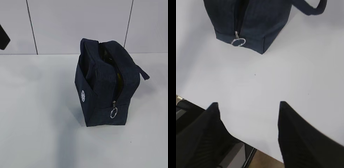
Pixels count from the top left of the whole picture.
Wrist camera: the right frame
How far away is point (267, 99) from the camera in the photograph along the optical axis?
40.5 cm

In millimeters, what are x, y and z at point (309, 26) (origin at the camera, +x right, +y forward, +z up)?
(115, 409, 136)

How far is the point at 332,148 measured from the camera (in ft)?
0.23

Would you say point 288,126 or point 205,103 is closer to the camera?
point 288,126

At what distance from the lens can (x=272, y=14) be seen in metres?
0.24

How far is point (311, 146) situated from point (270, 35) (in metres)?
0.29

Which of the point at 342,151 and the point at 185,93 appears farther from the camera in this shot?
the point at 185,93

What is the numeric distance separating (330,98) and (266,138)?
170mm

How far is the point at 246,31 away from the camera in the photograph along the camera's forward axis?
29.3cm

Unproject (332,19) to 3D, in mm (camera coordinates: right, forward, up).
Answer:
(168, 406, 150)

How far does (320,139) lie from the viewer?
0.254 ft

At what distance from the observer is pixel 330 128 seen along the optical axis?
1.284 feet

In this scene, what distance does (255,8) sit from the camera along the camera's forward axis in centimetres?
24.1

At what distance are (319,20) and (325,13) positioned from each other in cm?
2.0

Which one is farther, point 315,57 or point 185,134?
point 315,57

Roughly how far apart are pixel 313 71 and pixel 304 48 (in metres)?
0.06

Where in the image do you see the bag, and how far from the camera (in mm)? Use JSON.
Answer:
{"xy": [256, 17], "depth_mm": 248}

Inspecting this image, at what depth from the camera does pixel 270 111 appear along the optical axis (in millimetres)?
402
